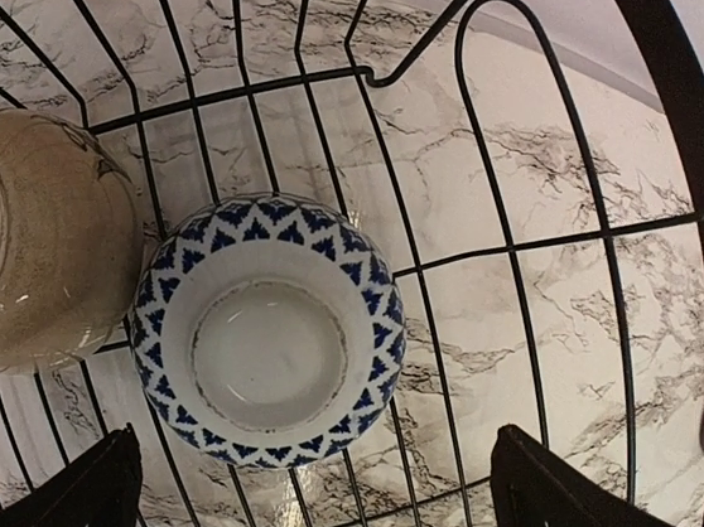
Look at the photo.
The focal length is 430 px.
For my lab report, what is the width of the patterned bowl seen at (268, 319)? Tell me briefly.
Answer:
I'd estimate 9.5cm.
Camera distance of the patterned bowl seen at (268, 319)? Tell me briefly.
Answer:
Depth: 12.2cm.
